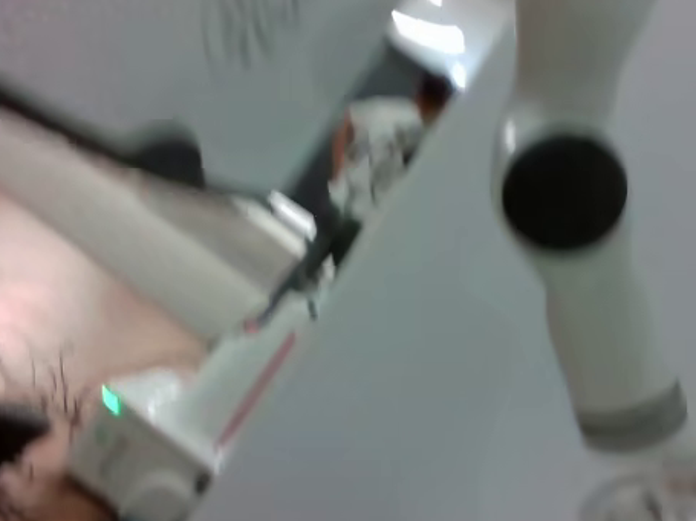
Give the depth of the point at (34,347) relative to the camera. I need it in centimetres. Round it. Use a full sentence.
The point at (34,347) has a depth from the camera of 239 cm.
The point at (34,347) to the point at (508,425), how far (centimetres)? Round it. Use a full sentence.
A string stretched from the point at (34,347) to the point at (508,425) would measure 189 cm.
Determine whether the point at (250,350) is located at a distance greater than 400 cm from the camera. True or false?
False.
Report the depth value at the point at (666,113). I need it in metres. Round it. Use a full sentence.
The camera sees the point at (666,113) at a depth of 0.73 m.
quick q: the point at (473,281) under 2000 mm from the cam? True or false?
True.
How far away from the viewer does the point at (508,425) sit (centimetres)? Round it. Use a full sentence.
The point at (508,425) sits 74 cm from the camera.
